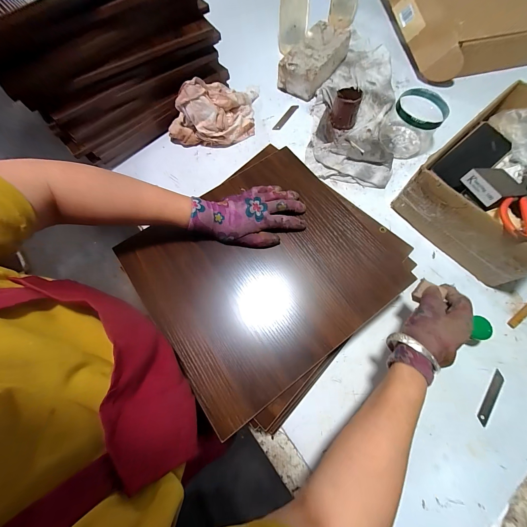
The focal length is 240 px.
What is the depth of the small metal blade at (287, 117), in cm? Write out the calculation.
Endpoints: (296, 105), (275, 130)
Real span ≈ 8.6 cm
Span in the image = sqrt((296 - 275)^2 + (130 - 105)^2) = 33 px
Distance from the camera = focal length * real span / span in the image = 240 * 8.6 / 33 = 62.5 cm
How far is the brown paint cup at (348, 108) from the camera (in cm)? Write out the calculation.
Endpoints: (352, 87), (339, 130)
Real span ≈ 10.9 cm
Span in the image = sqrt((352 - 339)^2 + (130 - 87)^2) = 45 px
Distance from the camera = focal length * real span / span in the image = 240 * 10.9 / 45 = 58.1 cm
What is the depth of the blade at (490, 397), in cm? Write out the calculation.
Endpoints: (501, 372), (480, 423)
Real span ≈ 9.3 cm
Span in the image = sqrt((501 - 480)^2 + (423 - 372)^2) = 55 px
Distance from the camera = focal length * real span / span in the image = 240 * 9.3 / 55 = 40.6 cm
